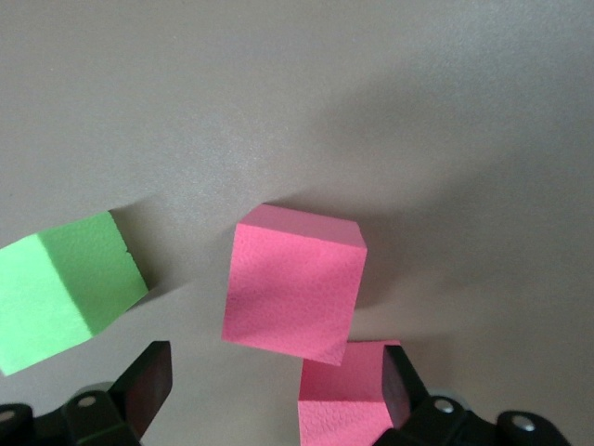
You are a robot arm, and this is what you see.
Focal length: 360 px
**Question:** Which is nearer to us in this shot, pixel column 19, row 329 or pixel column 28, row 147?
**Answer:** pixel column 19, row 329

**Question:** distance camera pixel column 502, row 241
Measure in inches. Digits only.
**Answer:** 8.2

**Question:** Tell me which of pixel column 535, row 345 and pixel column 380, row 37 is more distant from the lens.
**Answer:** pixel column 535, row 345

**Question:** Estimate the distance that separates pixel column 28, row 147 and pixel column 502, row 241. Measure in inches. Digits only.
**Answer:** 11.5

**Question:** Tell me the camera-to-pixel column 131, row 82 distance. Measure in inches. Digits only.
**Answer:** 8.1

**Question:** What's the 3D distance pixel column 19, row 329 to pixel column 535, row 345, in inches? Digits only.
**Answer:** 11.5

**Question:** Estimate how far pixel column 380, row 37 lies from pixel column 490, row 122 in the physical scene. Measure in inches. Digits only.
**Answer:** 3.0

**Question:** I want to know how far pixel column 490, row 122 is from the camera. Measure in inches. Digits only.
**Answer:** 7.7

